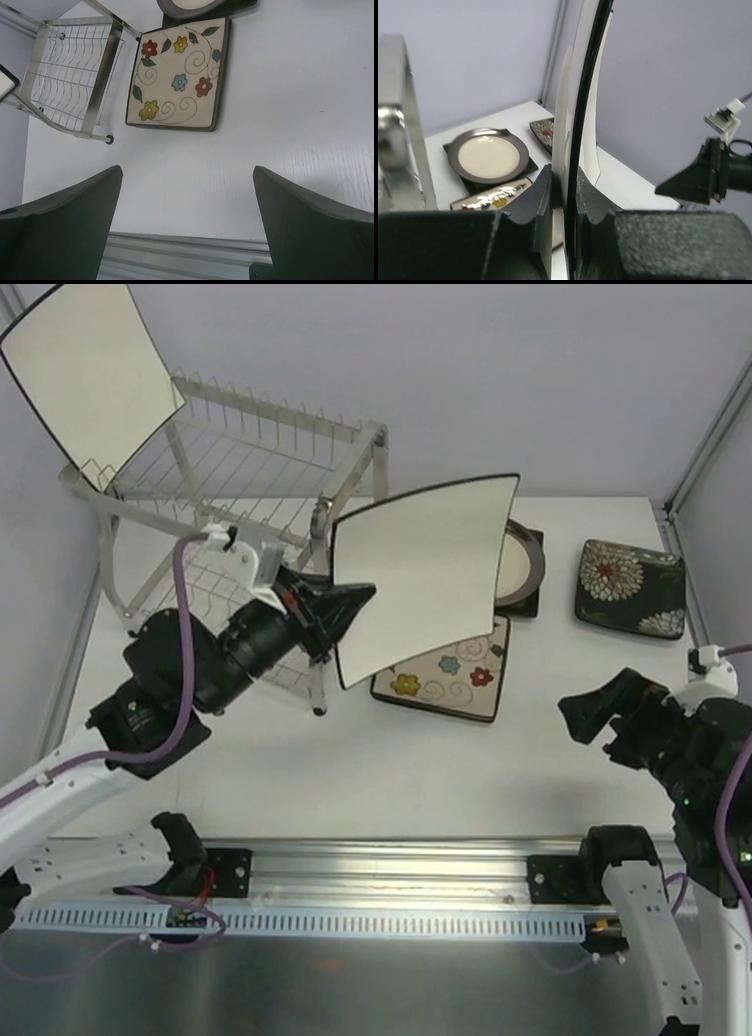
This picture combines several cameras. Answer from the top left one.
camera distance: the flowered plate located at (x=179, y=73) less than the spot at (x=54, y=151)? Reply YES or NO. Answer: YES.
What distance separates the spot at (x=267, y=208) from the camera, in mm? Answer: 122
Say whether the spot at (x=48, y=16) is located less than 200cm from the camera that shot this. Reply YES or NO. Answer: YES.
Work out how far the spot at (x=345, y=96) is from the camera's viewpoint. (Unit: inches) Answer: 12
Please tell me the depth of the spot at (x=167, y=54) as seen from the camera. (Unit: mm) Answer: 464
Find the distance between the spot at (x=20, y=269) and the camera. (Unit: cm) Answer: 6
